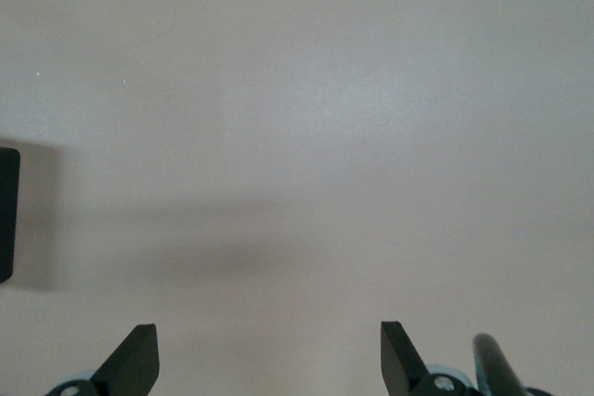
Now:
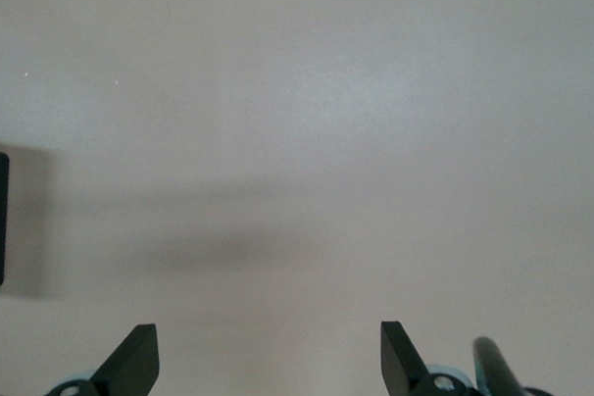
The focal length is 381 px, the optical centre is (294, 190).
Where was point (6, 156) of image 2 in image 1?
[17, 152]
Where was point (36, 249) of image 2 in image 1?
[45, 243]
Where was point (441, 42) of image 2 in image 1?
[435, 44]
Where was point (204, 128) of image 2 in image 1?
[208, 126]
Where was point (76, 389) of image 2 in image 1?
on the gripper
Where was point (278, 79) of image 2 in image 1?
[279, 79]
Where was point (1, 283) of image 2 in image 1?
[10, 276]
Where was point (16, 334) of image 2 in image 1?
[23, 326]
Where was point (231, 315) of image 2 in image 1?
[233, 307]
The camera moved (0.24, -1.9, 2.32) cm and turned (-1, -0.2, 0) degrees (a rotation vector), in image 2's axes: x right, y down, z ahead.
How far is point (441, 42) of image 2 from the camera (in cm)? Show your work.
Match in image 1: (435, 44)
Lens distortion: small
With the camera's turn undone = (435, 44) rotated by (1, 0.2, 0) degrees = (437, 36)
Shift in y = 36 - 42 = -6 px, too small to triangulate
Depth ~ 57.6 cm
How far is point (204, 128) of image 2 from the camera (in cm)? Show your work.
Match in image 1: (208, 126)
Lens distortion: small
With the camera's turn undone = (208, 126) rotated by (1, 0.2, 0) degrees = (209, 119)
Shift in y = 119 - 128 = -9 px, too small to triangulate
Depth ~ 59.5 cm
